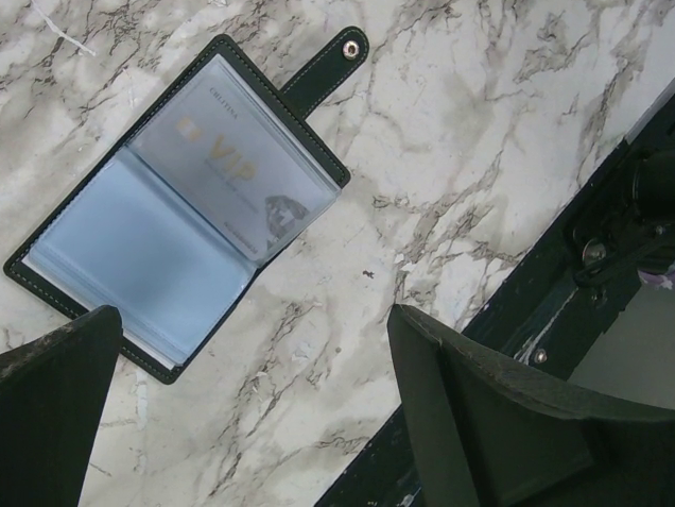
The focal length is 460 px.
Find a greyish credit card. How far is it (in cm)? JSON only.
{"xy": [217, 146], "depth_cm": 22.9}
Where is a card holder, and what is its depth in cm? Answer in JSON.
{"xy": [207, 187], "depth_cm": 23.6}
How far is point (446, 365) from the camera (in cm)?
10.3
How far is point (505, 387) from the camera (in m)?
0.08
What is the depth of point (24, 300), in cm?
22.1
